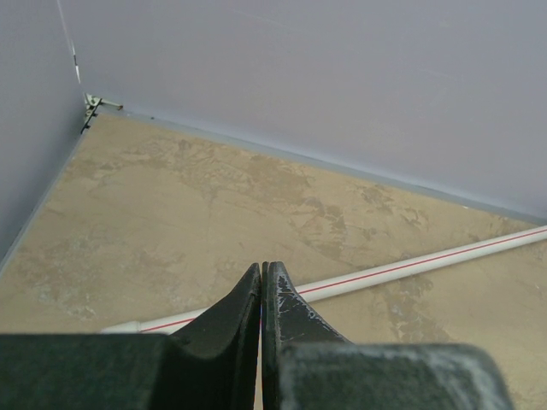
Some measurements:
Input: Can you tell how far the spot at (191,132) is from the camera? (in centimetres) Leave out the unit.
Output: 65.1
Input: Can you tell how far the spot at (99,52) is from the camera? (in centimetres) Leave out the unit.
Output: 57.1
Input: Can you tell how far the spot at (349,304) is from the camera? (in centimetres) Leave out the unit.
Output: 53.7
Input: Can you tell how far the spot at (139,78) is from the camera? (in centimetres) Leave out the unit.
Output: 59.9
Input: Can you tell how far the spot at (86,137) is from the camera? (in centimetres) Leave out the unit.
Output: 59.9
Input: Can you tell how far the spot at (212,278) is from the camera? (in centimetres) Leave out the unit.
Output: 51.6
